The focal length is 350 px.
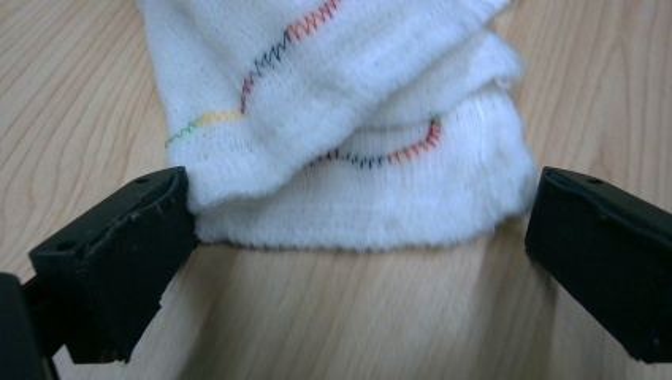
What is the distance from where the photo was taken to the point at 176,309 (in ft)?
0.29

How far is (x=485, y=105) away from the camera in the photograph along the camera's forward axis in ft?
0.30

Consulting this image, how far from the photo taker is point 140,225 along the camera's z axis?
6.6 cm

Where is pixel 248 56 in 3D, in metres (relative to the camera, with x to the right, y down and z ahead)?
(-0.022, -0.033, 0.084)

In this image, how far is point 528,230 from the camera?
0.09m

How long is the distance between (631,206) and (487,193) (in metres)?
0.03

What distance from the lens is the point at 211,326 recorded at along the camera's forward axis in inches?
3.39

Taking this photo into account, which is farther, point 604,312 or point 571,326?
point 571,326

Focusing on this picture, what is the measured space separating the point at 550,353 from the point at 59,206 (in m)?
0.14

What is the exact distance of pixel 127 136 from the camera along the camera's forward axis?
0.11 metres

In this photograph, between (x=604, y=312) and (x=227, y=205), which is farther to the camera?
(x=227, y=205)

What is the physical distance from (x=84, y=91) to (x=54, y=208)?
4.1 centimetres

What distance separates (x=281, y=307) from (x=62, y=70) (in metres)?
0.11

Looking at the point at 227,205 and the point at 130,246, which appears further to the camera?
the point at 227,205

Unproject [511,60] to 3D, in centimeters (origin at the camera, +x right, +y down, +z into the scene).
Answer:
(4.9, -3.6, 9.5)

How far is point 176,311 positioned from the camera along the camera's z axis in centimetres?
8.7

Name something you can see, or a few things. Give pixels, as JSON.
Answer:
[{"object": "cloth", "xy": [349, 119]}]

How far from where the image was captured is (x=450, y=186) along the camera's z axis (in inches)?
3.81
